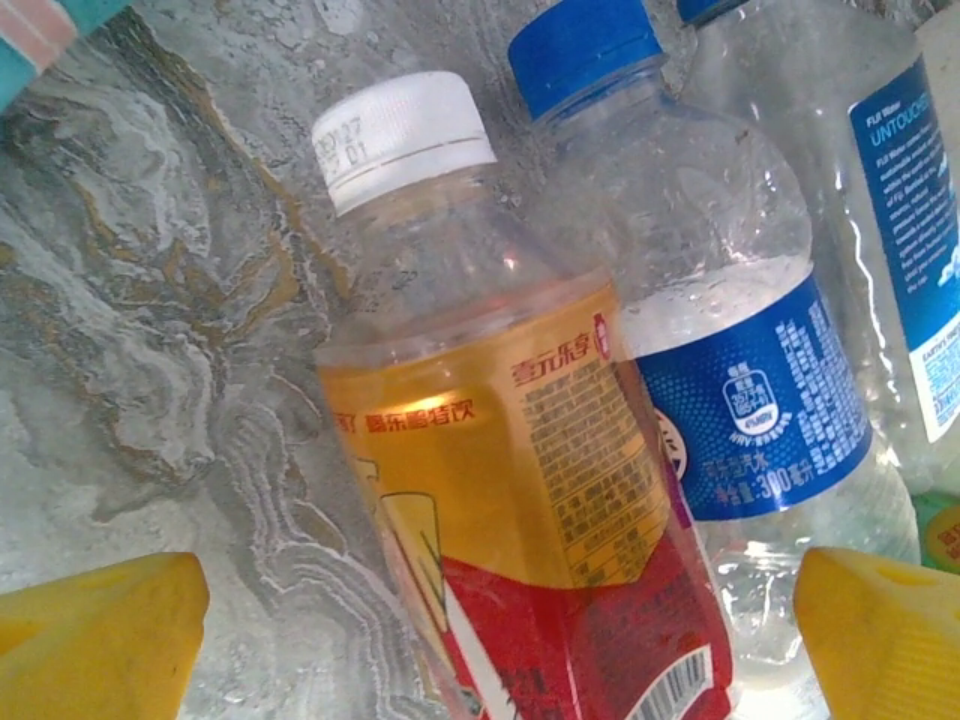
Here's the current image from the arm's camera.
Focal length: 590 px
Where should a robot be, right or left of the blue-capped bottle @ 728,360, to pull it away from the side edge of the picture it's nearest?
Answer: Left.
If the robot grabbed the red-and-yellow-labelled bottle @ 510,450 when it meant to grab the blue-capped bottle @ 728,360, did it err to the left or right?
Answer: Left.
